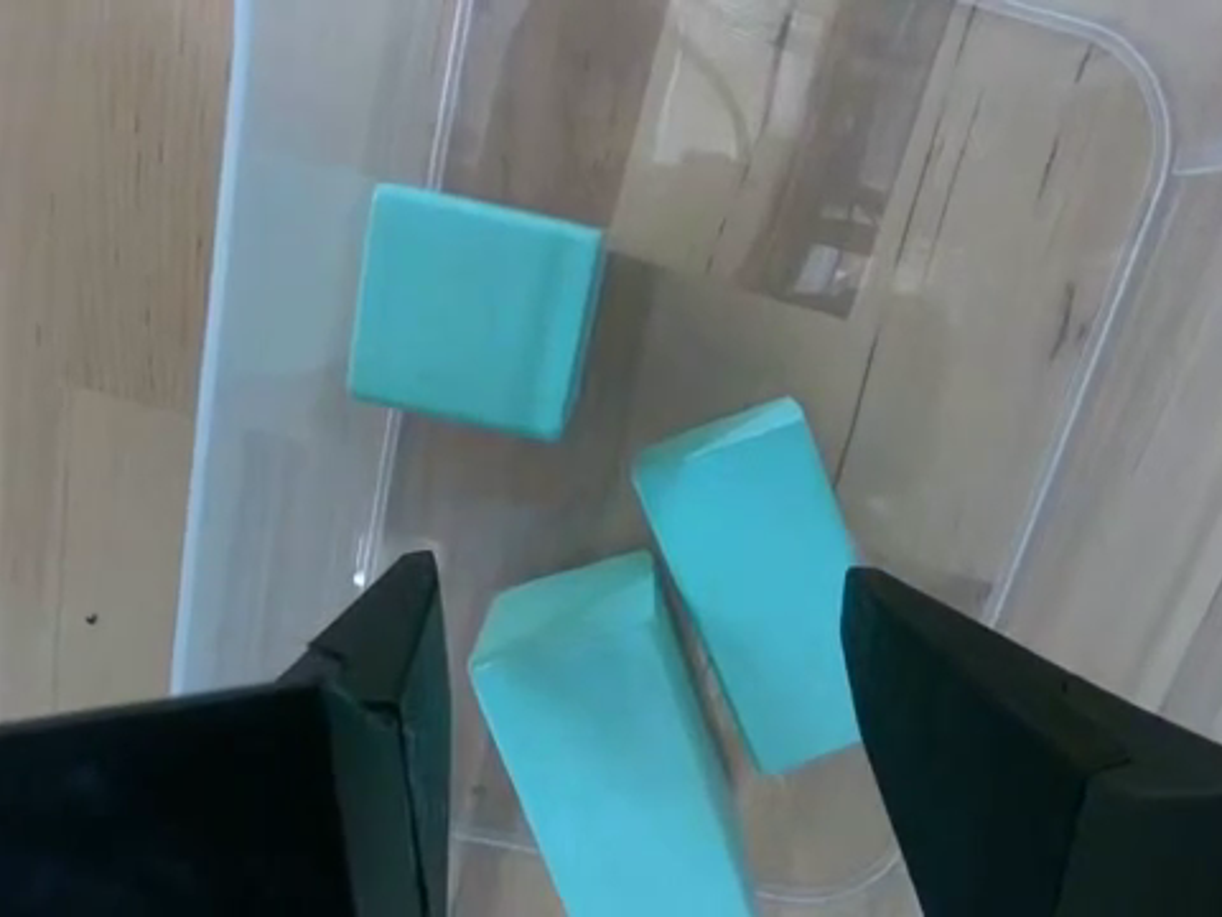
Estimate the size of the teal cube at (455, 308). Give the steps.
Real size ≈ 3.1 cm
Edges: (361, 287), (588, 338)
Size in pixels = sqrt((588 - 361)^2 + (338 - 287)^2) = 233 px
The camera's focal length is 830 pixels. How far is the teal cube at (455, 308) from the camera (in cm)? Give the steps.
Depth = focal length * real size / size in pixels = 830 * 3.1 / 233 = 11.0 cm
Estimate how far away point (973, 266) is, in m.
0.14
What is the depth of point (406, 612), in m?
0.08
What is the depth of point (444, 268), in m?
0.11
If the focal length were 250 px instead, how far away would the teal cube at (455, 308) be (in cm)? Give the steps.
Depth = focal length * real size / size in pixels = 250 * 3.1 / 233 = 3.3 cm
